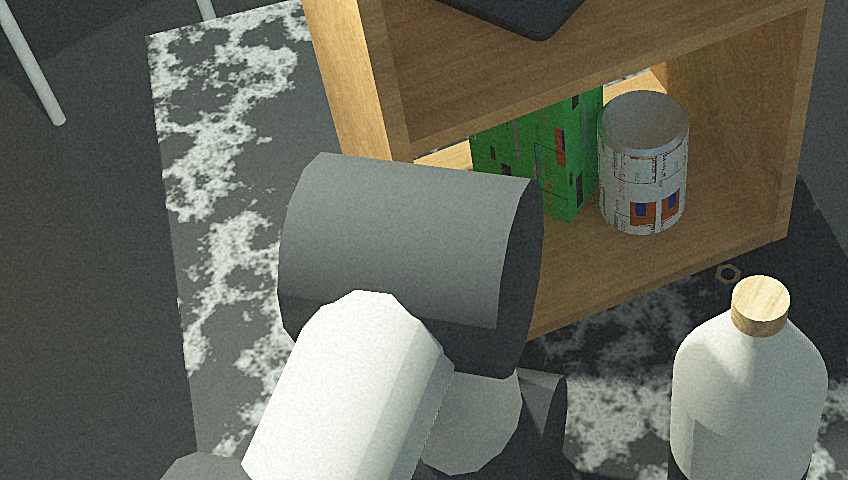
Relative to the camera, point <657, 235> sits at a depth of 106.7 cm.
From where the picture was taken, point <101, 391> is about 214.3 cm away.
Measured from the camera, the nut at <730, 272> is 104.5 cm away.
